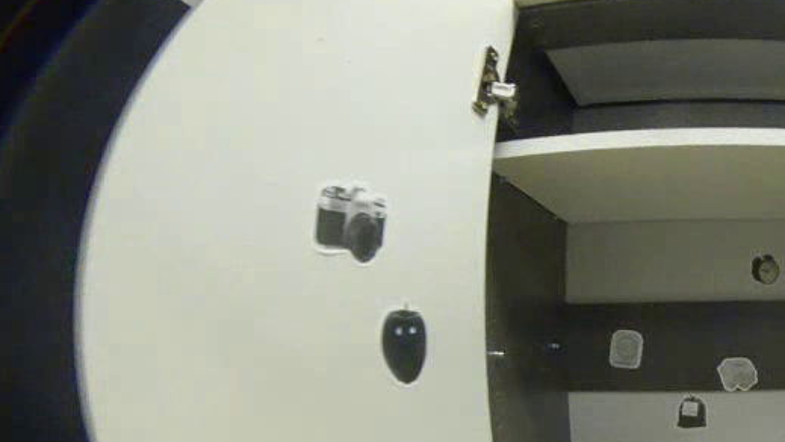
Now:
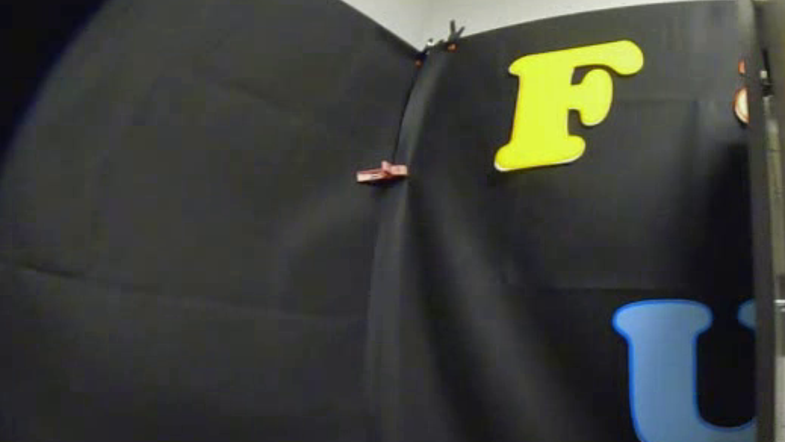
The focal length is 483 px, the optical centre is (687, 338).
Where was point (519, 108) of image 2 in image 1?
hidden
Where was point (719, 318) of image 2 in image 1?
hidden
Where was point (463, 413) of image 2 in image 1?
hidden
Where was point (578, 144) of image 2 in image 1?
hidden
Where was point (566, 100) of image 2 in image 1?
hidden
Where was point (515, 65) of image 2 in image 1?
hidden
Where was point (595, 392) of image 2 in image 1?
hidden
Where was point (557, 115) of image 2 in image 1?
hidden
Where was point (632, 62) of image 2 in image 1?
hidden
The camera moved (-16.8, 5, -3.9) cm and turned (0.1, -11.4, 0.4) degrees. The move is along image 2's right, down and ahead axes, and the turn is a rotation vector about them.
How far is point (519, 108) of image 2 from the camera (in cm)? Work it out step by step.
Match in image 1: hidden, so can't triangulate
Estimated depth: about 80.5 cm
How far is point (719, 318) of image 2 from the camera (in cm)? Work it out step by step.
Match in image 1: hidden, so can't triangulate
Estimated depth: about 77.3 cm
